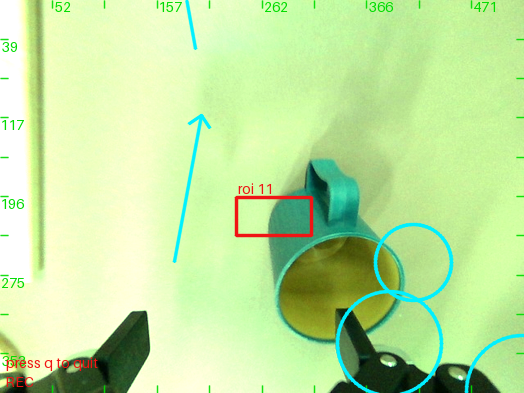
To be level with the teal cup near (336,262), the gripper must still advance 98 mm.
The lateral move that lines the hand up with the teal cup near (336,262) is 72 mm to the right.
